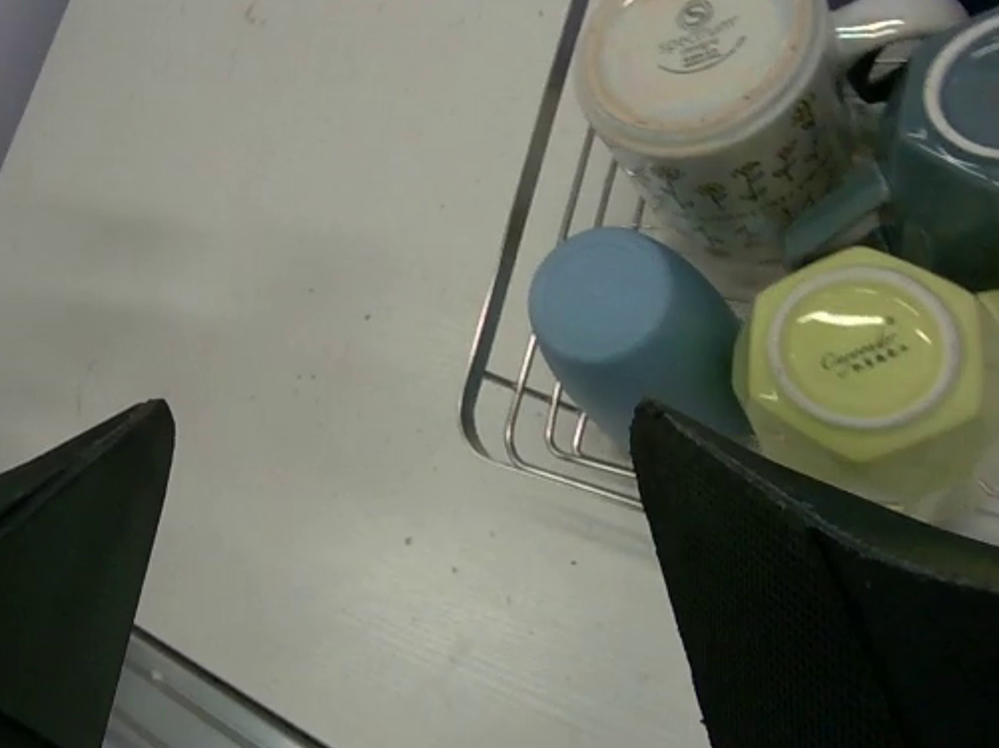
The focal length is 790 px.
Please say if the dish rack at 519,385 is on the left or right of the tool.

right

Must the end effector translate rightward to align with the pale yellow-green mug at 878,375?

Yes.

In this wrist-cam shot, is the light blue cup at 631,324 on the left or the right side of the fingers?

right

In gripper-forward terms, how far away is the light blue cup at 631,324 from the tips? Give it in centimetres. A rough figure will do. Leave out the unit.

8

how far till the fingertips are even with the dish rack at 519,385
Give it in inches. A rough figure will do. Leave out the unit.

5

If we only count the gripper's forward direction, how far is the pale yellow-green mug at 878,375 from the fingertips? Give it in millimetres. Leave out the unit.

37

